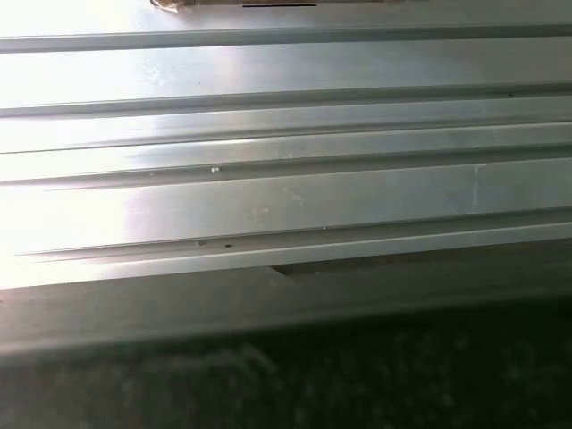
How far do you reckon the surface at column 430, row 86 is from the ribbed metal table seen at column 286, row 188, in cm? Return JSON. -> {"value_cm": 10.8}
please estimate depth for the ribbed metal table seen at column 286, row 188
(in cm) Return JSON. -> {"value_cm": 20.6}
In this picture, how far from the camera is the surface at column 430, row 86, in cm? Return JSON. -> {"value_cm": 21.4}
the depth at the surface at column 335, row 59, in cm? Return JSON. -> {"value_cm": 21.0}
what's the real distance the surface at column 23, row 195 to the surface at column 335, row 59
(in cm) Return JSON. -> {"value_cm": 19.3}
